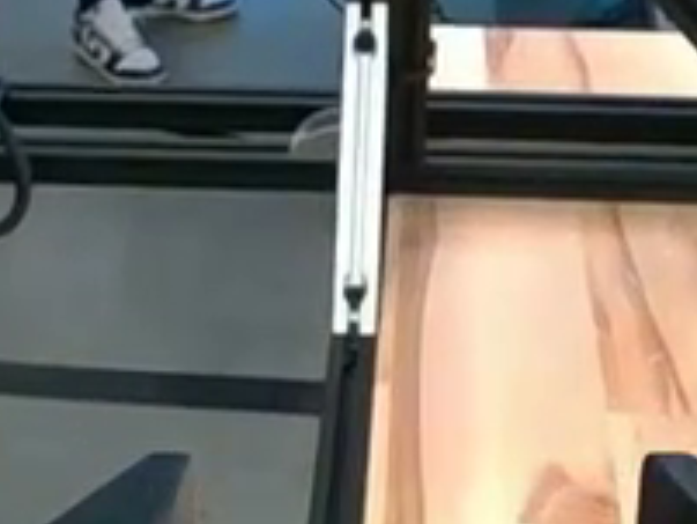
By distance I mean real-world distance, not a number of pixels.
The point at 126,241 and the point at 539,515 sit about 5 ft from each other.
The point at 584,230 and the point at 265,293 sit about 4 ft from each other.
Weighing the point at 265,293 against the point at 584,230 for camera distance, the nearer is the point at 584,230.
